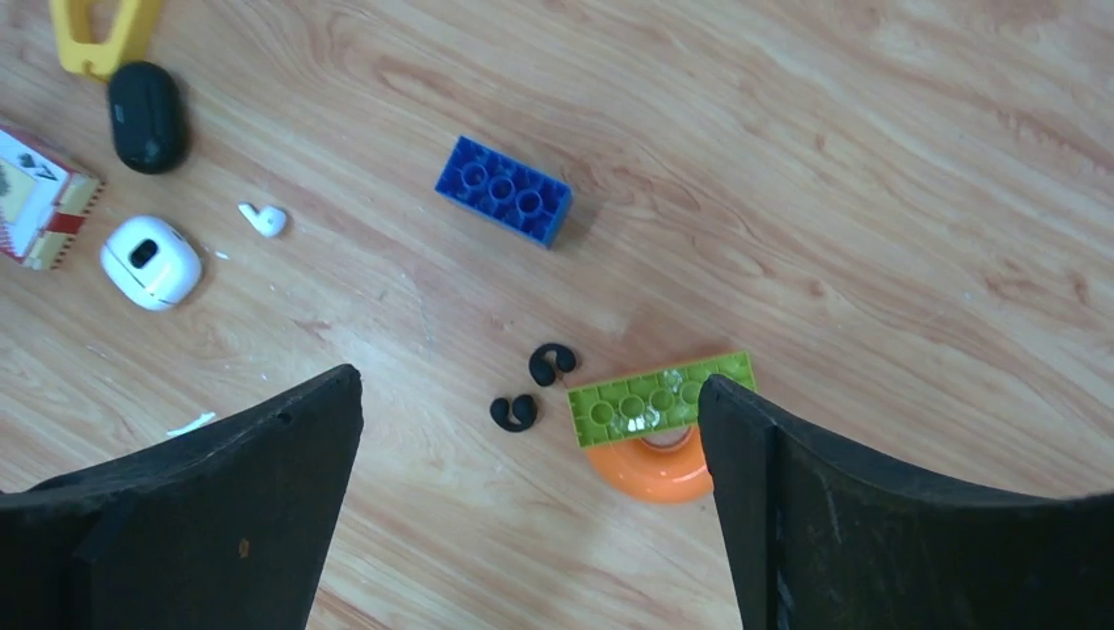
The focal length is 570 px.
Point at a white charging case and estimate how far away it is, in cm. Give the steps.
Location: (149, 259)
Endpoints: (117, 229), (185, 297)
Size in the image = √((185 − 117)² + (297 − 229)²) = 96 px
True size ≈ 5.5 cm
Depth = focal length × true size / size in the image = 570 × 5.5 / 96 = 32.7 cm
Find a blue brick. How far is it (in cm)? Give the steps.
Location: (489, 183)
Endpoints: (448, 162), (563, 219)
Size in the image = √((563 − 448)² + (219 − 162)²) = 128 px
True size ≈ 6.7 cm
Depth = focal length × true size / size in the image = 570 × 6.7 / 128 = 29.8 cm
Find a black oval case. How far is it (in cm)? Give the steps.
Location: (145, 97)
Endpoints: (140, 62), (155, 173)
Size in the image = √((155 − 140)² + (173 − 62)²) = 112 px
True size ≈ 6.4 cm
Depth = focal length × true size / size in the image = 570 × 6.4 / 112 = 32.6 cm
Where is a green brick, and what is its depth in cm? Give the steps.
Location: (628, 407)
Endpoints: (657, 371), (670, 428)
Size in the image = √((670 − 657)² + (428 − 371)²) = 58 px
True size ≈ 3.0 cm
Depth = focal length × true size / size in the image = 570 × 3.0 / 58 = 29.5 cm
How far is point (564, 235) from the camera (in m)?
0.329
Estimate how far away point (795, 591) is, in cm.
8.9
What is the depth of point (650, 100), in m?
0.326
